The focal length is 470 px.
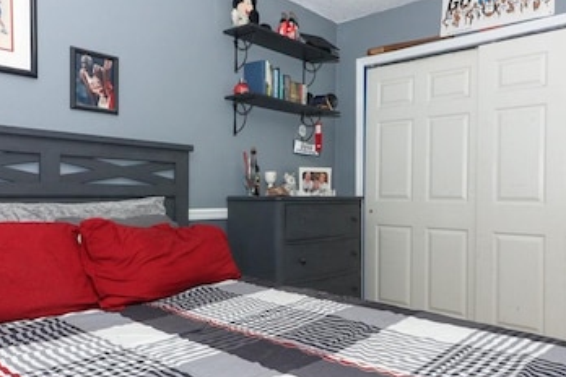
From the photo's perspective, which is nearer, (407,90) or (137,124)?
(137,124)

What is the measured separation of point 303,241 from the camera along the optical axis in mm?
2683

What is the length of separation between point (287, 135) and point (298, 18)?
88 cm

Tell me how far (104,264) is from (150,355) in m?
0.63

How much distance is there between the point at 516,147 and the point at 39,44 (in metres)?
2.74

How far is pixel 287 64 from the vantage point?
11.1 ft

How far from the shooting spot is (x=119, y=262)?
163 centimetres

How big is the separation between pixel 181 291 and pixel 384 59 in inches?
99.1

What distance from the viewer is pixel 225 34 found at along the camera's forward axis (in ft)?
9.42

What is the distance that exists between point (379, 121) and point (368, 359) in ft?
9.06

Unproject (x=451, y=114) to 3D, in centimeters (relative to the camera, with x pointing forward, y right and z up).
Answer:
(326, 117, 51)

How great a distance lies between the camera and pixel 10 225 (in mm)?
1459

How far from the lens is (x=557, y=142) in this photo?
282cm

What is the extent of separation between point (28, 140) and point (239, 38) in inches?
58.2

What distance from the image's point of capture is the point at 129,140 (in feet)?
7.62

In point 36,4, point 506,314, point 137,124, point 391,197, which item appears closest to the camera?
point 36,4

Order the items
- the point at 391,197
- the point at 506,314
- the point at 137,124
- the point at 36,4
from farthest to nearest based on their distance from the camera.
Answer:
the point at 391,197 → the point at 506,314 → the point at 137,124 → the point at 36,4

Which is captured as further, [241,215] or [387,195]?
[387,195]

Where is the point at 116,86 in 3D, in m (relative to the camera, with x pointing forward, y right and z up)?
(2.33, -0.84, 0.51)

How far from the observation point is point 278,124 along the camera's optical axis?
10.9 feet

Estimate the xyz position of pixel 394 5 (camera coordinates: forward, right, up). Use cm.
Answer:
(347, 82, 135)

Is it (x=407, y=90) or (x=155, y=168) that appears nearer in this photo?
(x=155, y=168)

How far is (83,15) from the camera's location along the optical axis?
7.27 ft
